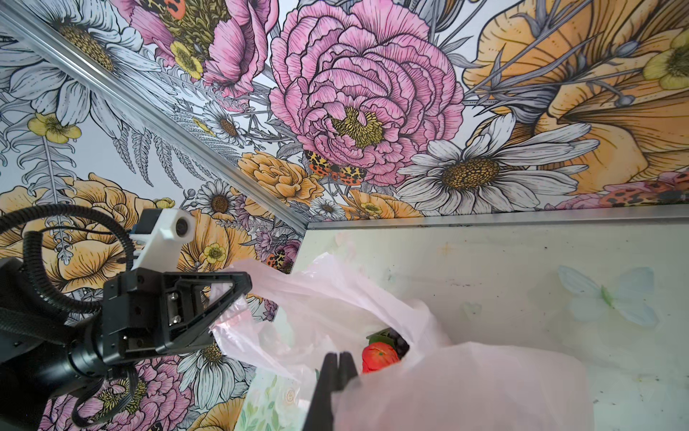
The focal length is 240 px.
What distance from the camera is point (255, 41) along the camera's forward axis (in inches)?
14.71

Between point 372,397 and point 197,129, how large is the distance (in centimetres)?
72.0

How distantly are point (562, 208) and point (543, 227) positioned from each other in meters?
0.06

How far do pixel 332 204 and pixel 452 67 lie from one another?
19.71 inches

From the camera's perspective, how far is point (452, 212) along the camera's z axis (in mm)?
592

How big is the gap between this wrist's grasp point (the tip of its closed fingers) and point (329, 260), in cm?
16.9

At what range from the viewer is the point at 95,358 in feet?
0.69

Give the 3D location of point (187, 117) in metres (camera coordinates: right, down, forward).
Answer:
(-0.378, -0.262, 0.607)

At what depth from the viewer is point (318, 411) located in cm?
6.3

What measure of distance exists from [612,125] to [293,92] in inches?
18.22

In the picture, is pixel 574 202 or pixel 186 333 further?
pixel 574 202

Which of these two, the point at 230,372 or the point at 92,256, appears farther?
the point at 230,372

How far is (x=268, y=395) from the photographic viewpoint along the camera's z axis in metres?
0.69

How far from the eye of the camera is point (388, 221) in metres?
0.71

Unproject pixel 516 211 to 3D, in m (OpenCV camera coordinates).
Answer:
(0.382, -0.034, 0.515)

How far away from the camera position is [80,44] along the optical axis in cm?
50.0

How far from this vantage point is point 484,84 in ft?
1.04

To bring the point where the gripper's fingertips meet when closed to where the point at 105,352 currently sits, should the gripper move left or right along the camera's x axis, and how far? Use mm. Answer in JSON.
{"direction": "left", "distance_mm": 180}

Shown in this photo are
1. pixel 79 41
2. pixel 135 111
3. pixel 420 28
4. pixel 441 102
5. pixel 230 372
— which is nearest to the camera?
pixel 420 28

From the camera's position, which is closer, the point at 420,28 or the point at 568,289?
the point at 420,28

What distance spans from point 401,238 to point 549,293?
0.31 metres

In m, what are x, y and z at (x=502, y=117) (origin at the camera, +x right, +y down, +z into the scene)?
(0.237, -0.149, 0.347)

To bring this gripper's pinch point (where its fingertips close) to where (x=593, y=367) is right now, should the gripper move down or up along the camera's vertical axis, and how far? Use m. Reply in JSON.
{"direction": "down", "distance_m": 0.136}

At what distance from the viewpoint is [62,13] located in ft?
1.46

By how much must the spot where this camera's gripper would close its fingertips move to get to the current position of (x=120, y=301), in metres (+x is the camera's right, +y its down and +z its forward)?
(-0.177, 0.005, 0.104)

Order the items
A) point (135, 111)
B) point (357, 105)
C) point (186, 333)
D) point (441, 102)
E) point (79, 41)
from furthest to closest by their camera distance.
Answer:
point (135, 111) → point (79, 41) → point (357, 105) → point (441, 102) → point (186, 333)

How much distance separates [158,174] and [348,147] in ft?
1.69
